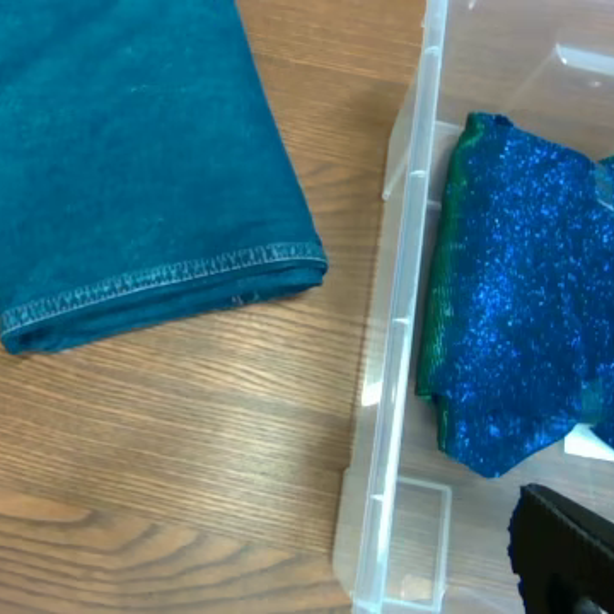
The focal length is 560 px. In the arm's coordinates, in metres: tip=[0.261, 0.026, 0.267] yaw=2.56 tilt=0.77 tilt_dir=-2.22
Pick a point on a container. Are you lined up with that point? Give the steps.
Container: pixel (609, 74)
Going straight down, the gripper lands at: (207, 492)
Error right in the picture ≈ 0.254 m
Error up in the picture ≈ 0.264 m
Picture right, in the arm's axes = (cos(yaw), sin(yaw)) = (cos(2.56), sin(2.56)) = (-0.836, 0.549)
Picture up, in the arm's axes = (-sin(yaw), cos(yaw)) = (-0.549, -0.836)
Move = error right × picture right + error up × picture up = 0.254 × (-0.836, 0.549) + 0.264 × (-0.549, -0.836) = (-0.357, -0.081) m
New position = tip + move = (0.261, 0.026) + (-0.357, -0.081) = (-0.096, -0.055) m
Length of the move = √((-0.357)² + (-0.081)²) = 0.366 m
Lined up (within 0.02 m)? 0.366 ≥ 0.02, so no
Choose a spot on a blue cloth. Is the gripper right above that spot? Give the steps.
Blue cloth: pixel (140, 220)
Going straight down, the gripper lands at: (207, 492)
Error right in the picture ≈ -0.048 m
Error up in the picture ≈ 0.160 m
Picture right, in the arm's axes = (cos(yaw), sin(yaw)) = (cos(2.56), sin(2.56)) = (-0.836, 0.549)
Picture up, in the arm's axes = (-sin(yaw), cos(yaw)) = (-0.549, -0.836)
Move = error right × picture right + error up × picture up = -0.048 × (-0.836, 0.549) + 0.160 × (-0.549, -0.836) = (-0.048, -0.160) m
New position = tip + move = (0.261, 0.026) + (-0.048, -0.160) = (0.213, -0.134) m
Length of the move = √((-0.048)² + (-0.160)²) = 0.167 m
Lined up (within 0.02 m)? 0.167 ≥ 0.02, so no
